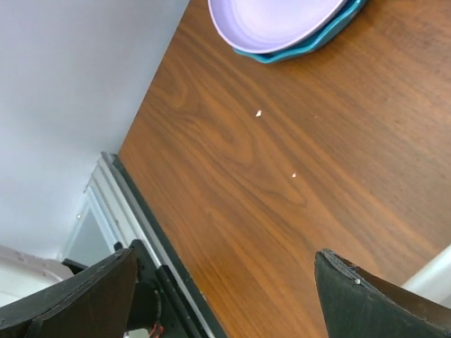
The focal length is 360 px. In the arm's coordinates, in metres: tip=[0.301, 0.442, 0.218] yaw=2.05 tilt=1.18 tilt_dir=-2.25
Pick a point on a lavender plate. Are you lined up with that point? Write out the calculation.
Lavender plate: pixel (258, 22)
Where the gripper would land if lowered straight down: (391, 258)
Error right in the picture ≈ -0.111 m
Error up in the picture ≈ 0.253 m
Picture right, in the arm's axes = (cos(yaw), sin(yaw)) = (cos(2.05), sin(2.05)) = (-0.461, 0.887)
Picture up, in the arm's axes = (-sin(yaw), cos(yaw)) = (-0.887, -0.461)
Move = error right * picture right + error up * picture up = -0.111 * (-0.461, 0.887) + 0.253 * (-0.887, -0.461) = (-0.173, -0.215) m
Goal = tip + move = (0.301, 0.442) + (-0.173, -0.215) = (0.128, 0.227) m
Length of the move = sqrt((-0.173)^2 + (-0.215)^2) = 0.276 m
Lined up (within 0.02 m)? 0.276 >= 0.02, so no
